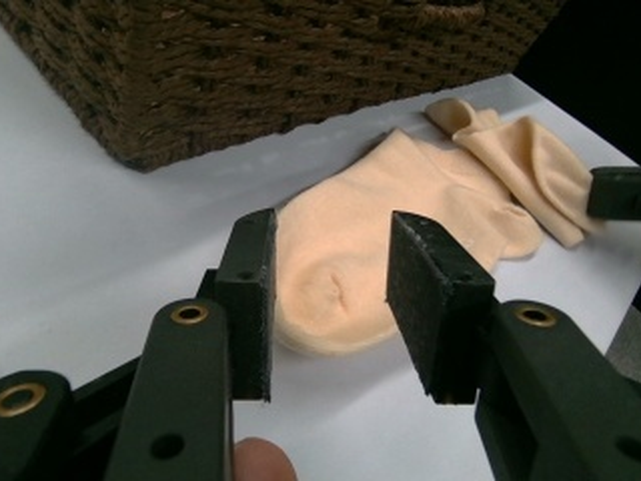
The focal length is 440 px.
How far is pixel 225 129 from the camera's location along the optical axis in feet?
0.603

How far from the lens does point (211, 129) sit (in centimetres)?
17.8

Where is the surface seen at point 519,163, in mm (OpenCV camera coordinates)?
(112, -44, 253)

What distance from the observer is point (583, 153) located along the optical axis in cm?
35.5

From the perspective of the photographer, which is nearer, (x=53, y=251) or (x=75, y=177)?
(x=53, y=251)

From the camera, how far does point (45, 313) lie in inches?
4.67

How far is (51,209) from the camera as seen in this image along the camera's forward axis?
0.140m

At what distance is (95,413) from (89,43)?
0.131m

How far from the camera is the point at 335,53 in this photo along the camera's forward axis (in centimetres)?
20.6

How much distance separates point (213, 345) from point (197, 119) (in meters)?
0.125

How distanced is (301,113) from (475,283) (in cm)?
16.2

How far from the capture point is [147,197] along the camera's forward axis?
0.525ft

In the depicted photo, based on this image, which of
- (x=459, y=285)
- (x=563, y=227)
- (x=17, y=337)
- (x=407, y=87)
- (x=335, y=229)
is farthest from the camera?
(x=407, y=87)

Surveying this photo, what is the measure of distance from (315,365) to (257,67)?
0.118 m

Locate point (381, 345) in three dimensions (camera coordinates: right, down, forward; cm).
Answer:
(2.2, 3.8, 15.9)

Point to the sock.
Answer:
[381, 231]

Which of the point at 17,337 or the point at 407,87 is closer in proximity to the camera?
the point at 17,337

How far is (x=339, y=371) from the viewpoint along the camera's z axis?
146 mm
